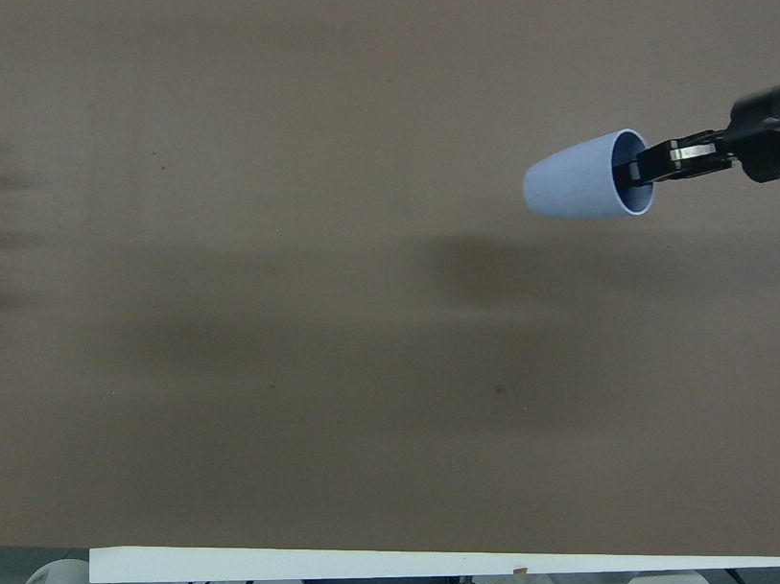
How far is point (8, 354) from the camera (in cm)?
83.6
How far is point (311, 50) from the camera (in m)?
0.878
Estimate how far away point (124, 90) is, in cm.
86.9
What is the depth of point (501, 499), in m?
0.820
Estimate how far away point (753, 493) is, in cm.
82.1
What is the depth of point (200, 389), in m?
0.838
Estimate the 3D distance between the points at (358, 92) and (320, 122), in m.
0.064
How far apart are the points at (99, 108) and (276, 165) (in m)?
0.244
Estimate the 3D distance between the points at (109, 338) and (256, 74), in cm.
39.5
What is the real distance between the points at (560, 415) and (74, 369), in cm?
62.3
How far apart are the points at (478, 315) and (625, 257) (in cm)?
20.6
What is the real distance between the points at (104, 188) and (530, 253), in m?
0.560
